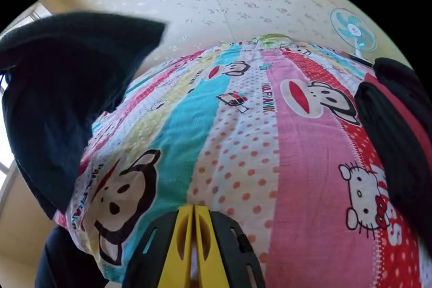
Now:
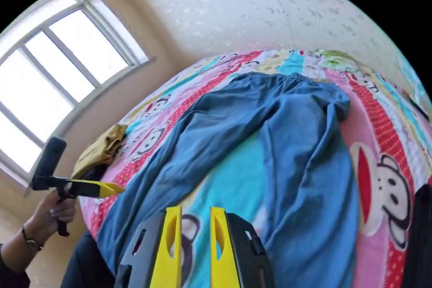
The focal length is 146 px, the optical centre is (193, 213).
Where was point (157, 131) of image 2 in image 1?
[115, 122]
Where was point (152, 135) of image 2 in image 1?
[111, 126]
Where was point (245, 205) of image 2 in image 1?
[199, 128]
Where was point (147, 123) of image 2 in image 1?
[106, 122]
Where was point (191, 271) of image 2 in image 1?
[157, 187]
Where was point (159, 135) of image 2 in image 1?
[117, 123]
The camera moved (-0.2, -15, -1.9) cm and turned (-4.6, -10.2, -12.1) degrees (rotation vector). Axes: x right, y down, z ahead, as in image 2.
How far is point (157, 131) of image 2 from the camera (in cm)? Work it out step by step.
Same point in image 1: (115, 122)
Lens distortion: too large to triangulate
Estimated depth ≈ 54.0 cm
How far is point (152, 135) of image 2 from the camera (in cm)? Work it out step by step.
Same point in image 1: (111, 126)
Lens distortion: too large to triangulate
Estimated depth ≈ 54.9 cm
